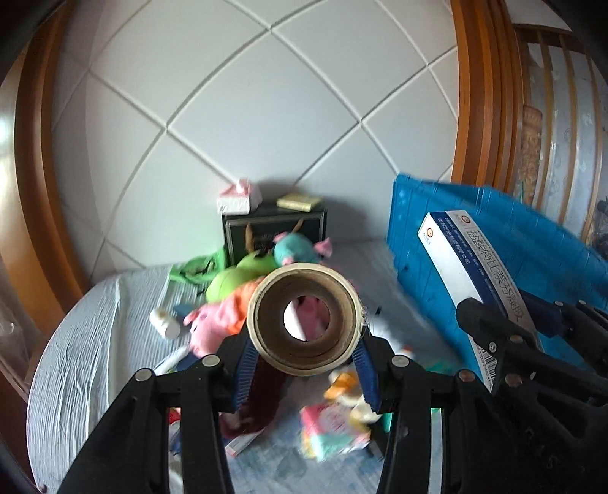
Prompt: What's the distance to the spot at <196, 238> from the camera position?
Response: 68.5 cm

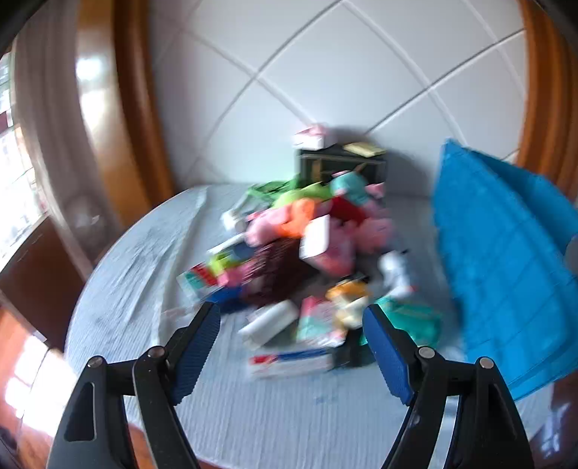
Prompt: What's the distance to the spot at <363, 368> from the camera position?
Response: 34.6 cm

